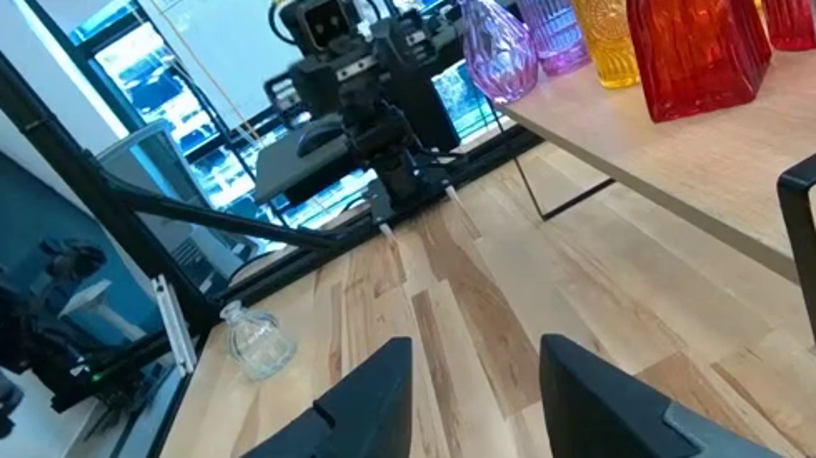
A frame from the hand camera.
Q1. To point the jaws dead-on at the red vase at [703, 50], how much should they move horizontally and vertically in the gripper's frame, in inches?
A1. Right by 4.9 in and up by 2.5 in

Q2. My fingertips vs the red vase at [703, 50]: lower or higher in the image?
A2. Lower

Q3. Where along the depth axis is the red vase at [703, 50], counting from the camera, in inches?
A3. 10.4 in

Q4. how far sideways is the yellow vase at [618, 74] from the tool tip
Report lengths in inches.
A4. Right by 4.6 in

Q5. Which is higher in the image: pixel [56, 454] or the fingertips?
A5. The fingertips

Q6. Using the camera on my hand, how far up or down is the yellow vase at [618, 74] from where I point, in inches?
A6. Up by 2.0 in

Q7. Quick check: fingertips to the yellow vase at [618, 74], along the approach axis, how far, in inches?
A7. 11.4 in

